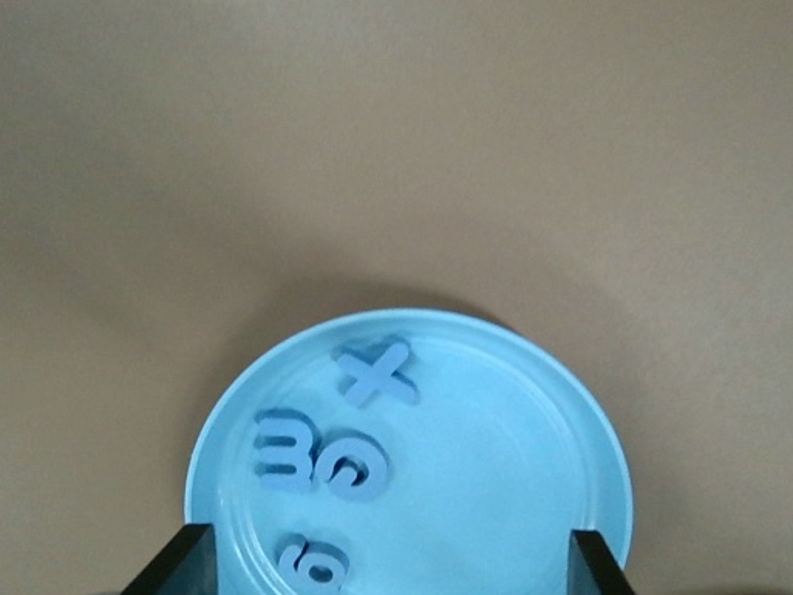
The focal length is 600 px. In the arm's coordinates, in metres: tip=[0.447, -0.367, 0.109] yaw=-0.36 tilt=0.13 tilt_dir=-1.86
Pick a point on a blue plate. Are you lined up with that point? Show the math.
Blue plate: at (503, 464)
Going straight down, the gripper lands at: (405, 414)
Error right in the image ≈ 0.045 m
Error up in the image ≈ -0.026 m
Image right, in the arm's axes = (cos(yaw), sin(yaw)) = (cos(-0.36), sin(-0.36)) = (0.936, -0.352)
Image up, in the arm's axes = (-sin(yaw), cos(yaw)) = (0.352, 0.936)
Move = error right × image right + error up × image up = 0.045 × (0.936, -0.352) + (-0.026) × (0.352, 0.936) = (0.033, -0.040) m
Goal = tip + move = (0.447, -0.367) + (0.033, -0.040) = (0.480, -0.407) m
Distance to move = √(0.033² + (-0.040)²) = 0.052 m
Lined up (within 0.02 m)? 0.052 ≥ 0.02, so no
